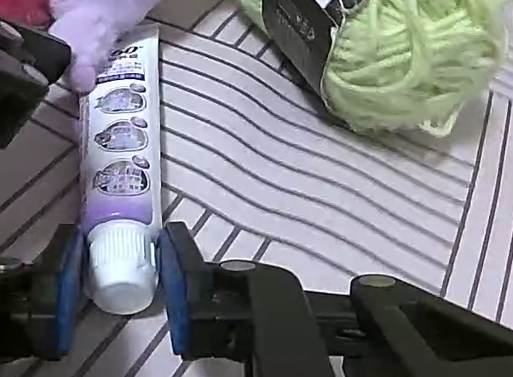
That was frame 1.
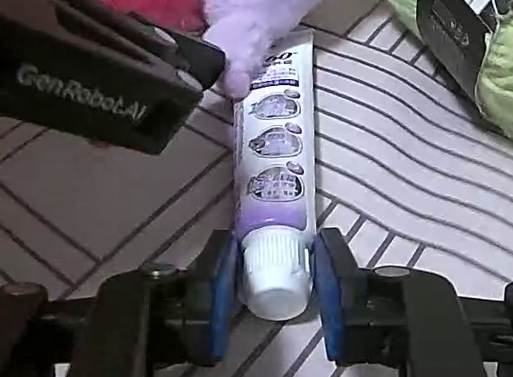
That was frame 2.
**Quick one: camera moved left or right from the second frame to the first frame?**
Right

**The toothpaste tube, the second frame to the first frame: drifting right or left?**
Left

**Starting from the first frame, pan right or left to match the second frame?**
Left

